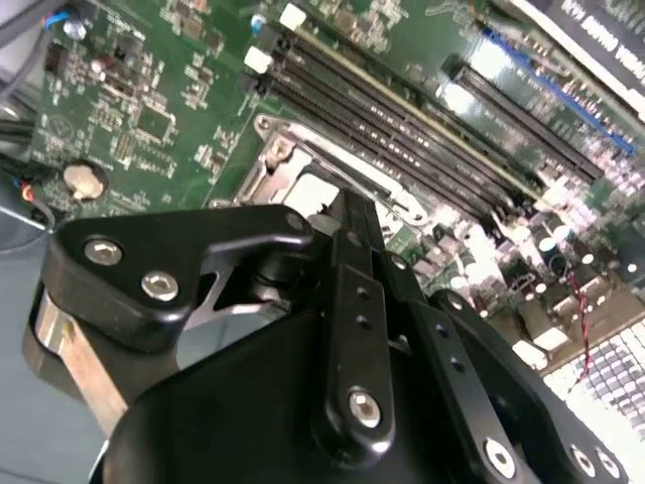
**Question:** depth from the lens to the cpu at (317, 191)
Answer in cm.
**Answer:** ~20 centimeters

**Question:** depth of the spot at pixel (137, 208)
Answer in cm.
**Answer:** ~22 centimeters

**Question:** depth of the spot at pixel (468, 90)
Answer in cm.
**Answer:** ~17 centimeters

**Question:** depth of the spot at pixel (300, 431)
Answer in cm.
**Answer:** ~6 centimeters

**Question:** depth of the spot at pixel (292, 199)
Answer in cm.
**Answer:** ~20 centimeters

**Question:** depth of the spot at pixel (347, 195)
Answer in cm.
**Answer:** ~15 centimeters

